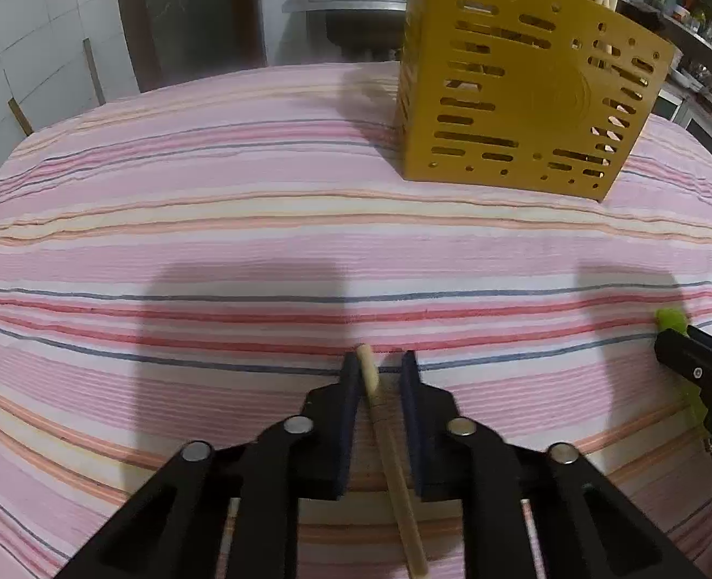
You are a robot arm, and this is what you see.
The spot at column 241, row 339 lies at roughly 13.0 centimeters from the camera.
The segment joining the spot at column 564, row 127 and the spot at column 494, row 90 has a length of 5.1 centimeters.
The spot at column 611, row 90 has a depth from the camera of 11.9 centimeters.
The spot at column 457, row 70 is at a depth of 12.9 centimeters.
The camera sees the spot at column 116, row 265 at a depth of 14.9 centimeters.
